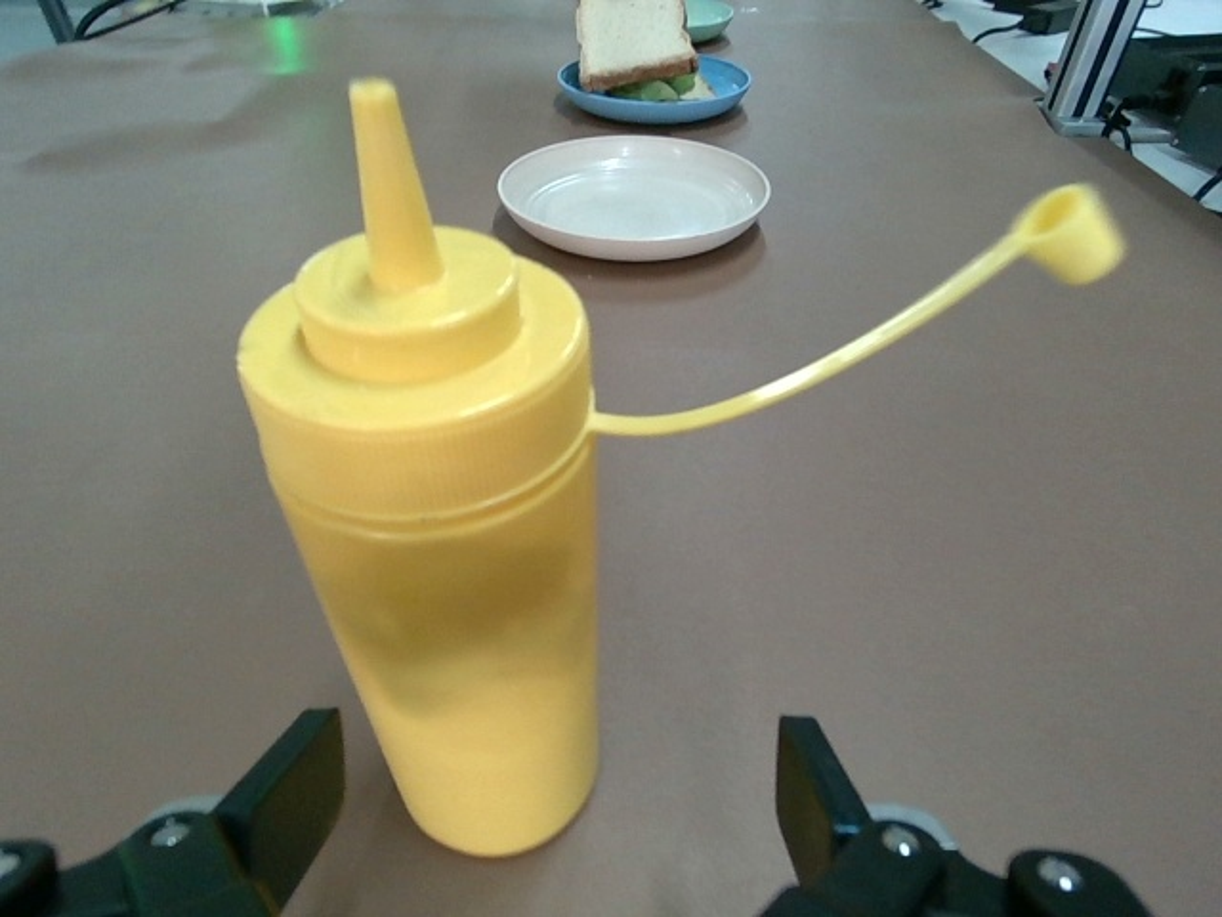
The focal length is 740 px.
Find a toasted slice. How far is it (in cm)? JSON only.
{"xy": [634, 39], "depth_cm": 70.6}
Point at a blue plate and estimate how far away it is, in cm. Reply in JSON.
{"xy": [728, 77], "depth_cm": 77.3}
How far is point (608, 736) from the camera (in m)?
0.243
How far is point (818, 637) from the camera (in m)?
0.271
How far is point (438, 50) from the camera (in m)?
0.908
